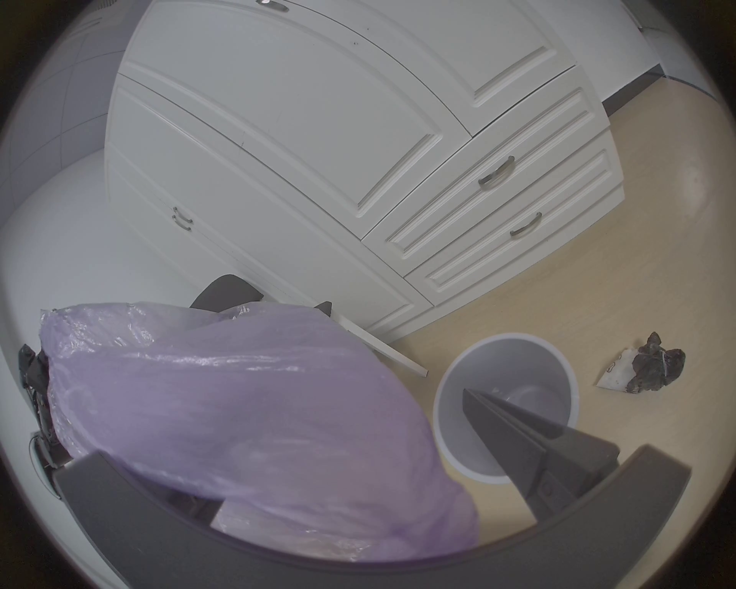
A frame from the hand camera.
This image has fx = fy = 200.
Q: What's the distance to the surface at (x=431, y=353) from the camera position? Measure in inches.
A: Roughly 27.8 in.
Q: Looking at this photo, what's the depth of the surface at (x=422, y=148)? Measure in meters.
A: Around 0.387 m.
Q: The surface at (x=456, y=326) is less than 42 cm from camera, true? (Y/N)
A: N
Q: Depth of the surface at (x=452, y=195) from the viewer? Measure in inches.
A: Approximately 17.4 in.
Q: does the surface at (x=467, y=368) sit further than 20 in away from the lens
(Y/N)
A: N
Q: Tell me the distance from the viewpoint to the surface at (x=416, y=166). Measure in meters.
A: Close to 0.415 m.
